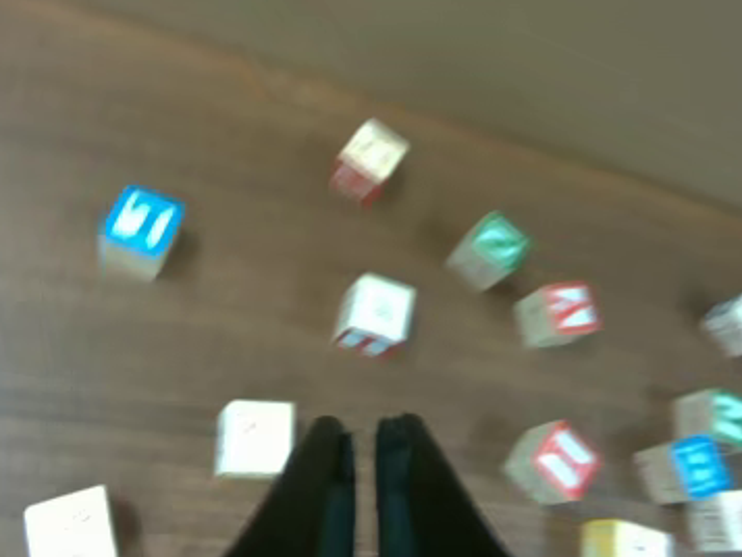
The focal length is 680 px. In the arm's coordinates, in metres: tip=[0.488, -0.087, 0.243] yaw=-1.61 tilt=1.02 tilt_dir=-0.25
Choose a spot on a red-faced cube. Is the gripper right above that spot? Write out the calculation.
Red-faced cube: pixel (549, 468)
Spot straight below the gripper: (187, 553)
Error right in the image ≈ 0.173 m
Error up in the image ≈ 0.042 m
Image right, in the arm's axes = (cos(yaw), sin(yaw)) = (cos(-1.61), sin(-1.61)) = (-0.039, -0.999)
Image up, in the arm's axes = (-sin(yaw), cos(yaw)) = (0.999, -0.039)
Move = error right × image right + error up × image up = 0.173 × (-0.039, -0.999) + 0.042 × (0.999, -0.039) = (0.035, -0.174) m
Goal = tip + move = (0.488, -0.087) + (0.035, -0.174) = (0.523, -0.261) m
Distance to move = √(0.035² + (-0.174)²) = 0.177 m
Lined up (within 0.02 m)? 0.177 ≥ 0.02, so no
